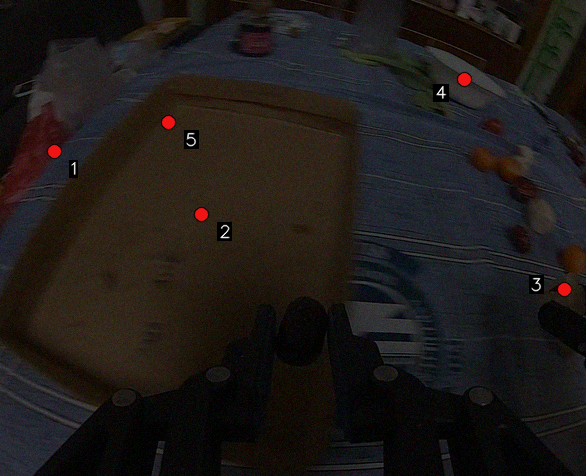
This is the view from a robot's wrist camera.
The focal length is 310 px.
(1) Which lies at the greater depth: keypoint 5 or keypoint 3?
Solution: Keypoint 5, I'd say.
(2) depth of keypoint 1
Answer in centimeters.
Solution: Roughly 50.3 centimeters.
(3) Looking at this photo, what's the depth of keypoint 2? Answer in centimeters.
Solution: Around 22.8 centimeters.
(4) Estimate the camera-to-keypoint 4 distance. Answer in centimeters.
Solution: 37.6 centimeters from the camera.
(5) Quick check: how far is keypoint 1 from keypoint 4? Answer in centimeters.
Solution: They're about 77.7 centimeters apart.
